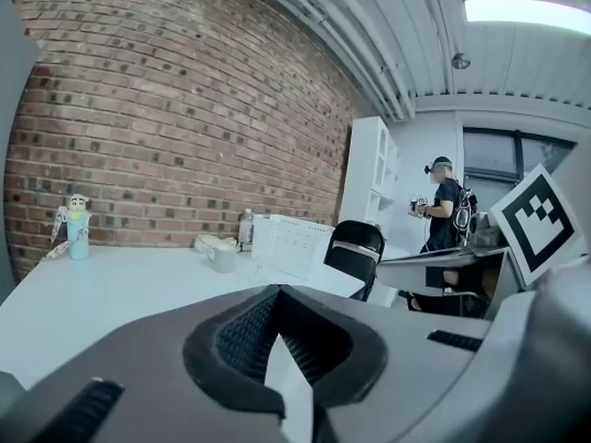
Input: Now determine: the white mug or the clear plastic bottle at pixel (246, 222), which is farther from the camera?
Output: the clear plastic bottle
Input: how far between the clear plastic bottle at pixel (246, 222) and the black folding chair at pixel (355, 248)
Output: 962 mm
